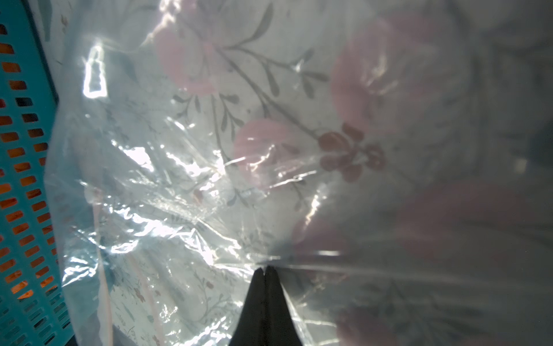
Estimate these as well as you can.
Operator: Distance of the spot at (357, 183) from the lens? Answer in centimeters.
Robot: Around 6.4 centimeters.
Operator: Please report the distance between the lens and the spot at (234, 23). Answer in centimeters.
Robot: I'd estimate 6.8 centimeters.
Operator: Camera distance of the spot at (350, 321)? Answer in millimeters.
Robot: 81 millimeters.
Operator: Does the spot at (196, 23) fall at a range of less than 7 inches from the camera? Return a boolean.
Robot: True
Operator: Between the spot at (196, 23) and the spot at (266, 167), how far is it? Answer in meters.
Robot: Roughly 0.058 meters.
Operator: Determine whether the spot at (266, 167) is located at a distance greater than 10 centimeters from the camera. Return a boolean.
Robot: False
